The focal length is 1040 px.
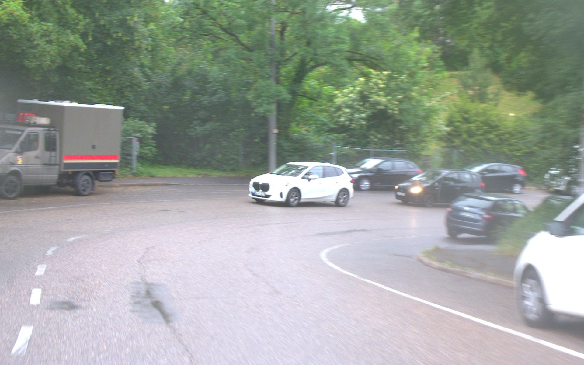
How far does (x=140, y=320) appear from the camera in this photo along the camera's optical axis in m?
10.2

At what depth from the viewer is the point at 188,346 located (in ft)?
28.6

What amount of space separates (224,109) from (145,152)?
8684 mm

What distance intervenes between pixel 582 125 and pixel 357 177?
66.5 feet

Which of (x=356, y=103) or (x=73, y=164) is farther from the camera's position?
(x=356, y=103)

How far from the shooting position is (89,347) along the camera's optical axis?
8678 millimetres

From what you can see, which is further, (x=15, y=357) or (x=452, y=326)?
(x=452, y=326)

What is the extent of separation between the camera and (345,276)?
1521 cm

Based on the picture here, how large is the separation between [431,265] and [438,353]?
10.2 metres

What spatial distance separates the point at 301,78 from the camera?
48.2 meters

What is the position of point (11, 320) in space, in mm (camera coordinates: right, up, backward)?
(-2707, -1368, -10132)

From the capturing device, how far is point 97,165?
115 ft

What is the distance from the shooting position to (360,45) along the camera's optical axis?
4771cm

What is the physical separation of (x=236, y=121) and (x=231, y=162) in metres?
2.01

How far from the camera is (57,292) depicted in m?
12.3

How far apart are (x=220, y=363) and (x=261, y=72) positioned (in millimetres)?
42987

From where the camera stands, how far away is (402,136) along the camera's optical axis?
178ft

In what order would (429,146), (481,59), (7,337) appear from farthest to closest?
1. (481,59)
2. (429,146)
3. (7,337)

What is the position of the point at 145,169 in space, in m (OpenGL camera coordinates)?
(-6.06, 0.38, -43.71)

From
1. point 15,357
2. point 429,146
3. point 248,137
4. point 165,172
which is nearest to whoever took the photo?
point 15,357

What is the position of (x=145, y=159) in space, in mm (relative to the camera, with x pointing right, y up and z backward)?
(-6095, 816, -43826)

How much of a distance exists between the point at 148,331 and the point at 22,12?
23.7m

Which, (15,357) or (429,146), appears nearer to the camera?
(15,357)
